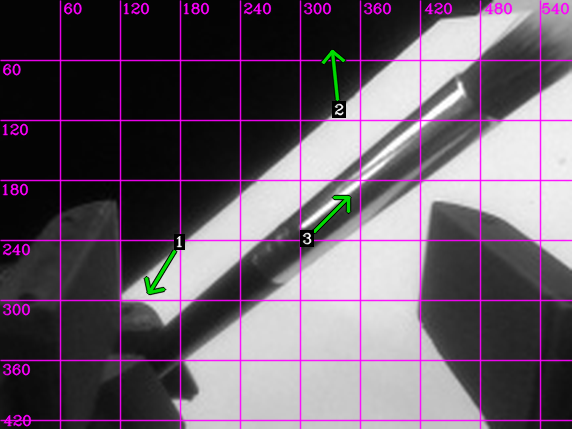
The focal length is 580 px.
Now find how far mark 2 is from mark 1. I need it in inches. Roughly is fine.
34
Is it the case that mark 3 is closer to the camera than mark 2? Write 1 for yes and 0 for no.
1
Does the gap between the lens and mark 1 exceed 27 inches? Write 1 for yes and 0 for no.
0
